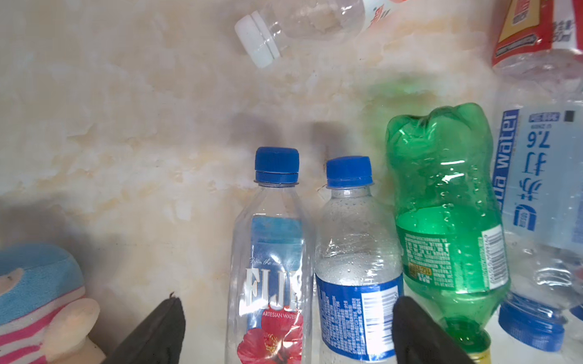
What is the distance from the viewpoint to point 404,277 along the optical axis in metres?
0.194

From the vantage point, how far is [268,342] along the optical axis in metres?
0.175

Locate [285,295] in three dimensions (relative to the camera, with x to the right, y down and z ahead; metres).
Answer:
(-0.004, 0.063, 0.173)

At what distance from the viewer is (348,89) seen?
0.208 meters

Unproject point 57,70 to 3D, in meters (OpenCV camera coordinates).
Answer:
(-0.188, -0.084, 0.212)

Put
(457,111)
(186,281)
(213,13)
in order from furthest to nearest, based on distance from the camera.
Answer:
1. (186,281)
2. (213,13)
3. (457,111)

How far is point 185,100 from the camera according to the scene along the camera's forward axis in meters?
0.212

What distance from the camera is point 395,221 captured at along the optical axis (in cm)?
19.1

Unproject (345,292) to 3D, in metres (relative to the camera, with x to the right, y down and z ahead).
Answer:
(0.032, 0.060, 0.171)

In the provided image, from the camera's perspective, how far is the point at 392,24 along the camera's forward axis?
20.1 cm

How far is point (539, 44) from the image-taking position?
16.0 cm

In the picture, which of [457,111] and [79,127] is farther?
[79,127]

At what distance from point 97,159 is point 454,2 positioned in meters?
0.296

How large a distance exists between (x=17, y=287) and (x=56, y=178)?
83 mm

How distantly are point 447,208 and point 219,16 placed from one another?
20.0cm

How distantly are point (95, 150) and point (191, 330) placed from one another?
0.158m

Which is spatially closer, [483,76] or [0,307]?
[0,307]

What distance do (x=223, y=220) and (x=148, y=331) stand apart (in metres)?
0.140

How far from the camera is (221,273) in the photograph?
0.228 metres

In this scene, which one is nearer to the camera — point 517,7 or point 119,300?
point 517,7

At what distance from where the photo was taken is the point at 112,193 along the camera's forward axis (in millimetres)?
223

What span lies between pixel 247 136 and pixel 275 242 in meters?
0.083

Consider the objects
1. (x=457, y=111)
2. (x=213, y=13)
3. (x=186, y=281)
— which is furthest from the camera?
(x=186, y=281)
